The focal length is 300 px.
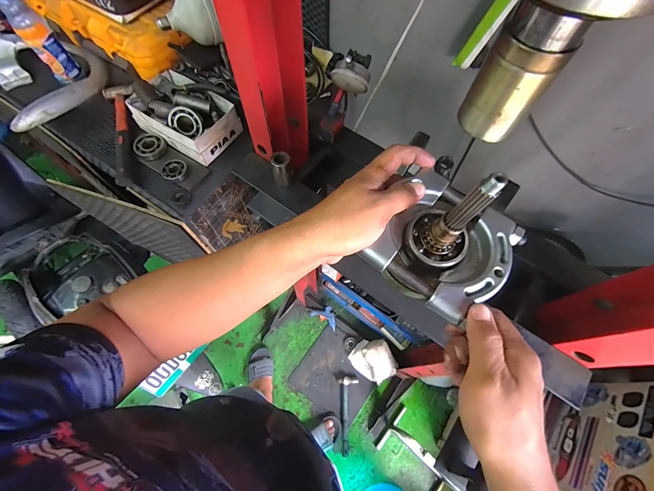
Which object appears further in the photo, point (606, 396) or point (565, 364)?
point (606, 396)

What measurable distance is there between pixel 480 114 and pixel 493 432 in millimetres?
255

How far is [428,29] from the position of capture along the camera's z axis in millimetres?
624

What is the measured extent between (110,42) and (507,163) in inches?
40.09

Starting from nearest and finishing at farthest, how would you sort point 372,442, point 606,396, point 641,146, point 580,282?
point 580,282 → point 641,146 → point 606,396 → point 372,442

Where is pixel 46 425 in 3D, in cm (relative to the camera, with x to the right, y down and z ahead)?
(-18.2, 11.7, 19.2)

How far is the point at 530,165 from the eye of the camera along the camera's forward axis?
0.698 metres

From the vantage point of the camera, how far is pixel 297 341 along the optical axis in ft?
4.705

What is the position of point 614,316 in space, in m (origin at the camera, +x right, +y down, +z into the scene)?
(0.382, 0.095, 0.393)

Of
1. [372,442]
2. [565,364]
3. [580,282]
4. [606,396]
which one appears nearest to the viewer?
[565,364]

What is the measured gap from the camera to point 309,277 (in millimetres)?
1401

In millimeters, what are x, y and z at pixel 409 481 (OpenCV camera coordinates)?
(334, 957, 1201)

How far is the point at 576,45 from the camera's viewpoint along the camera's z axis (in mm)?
195

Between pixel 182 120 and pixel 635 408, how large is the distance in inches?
42.57

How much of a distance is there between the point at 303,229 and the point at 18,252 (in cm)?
168.1

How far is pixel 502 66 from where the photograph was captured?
8.69 inches

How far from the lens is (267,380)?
4.238 feet

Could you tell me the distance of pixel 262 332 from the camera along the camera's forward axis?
1.432 m

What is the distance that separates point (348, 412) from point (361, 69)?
1318 mm

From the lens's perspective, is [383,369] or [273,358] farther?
[273,358]

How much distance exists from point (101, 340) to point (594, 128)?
32.87 inches

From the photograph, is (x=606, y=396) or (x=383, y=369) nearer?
(x=606, y=396)

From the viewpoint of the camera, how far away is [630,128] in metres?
0.535
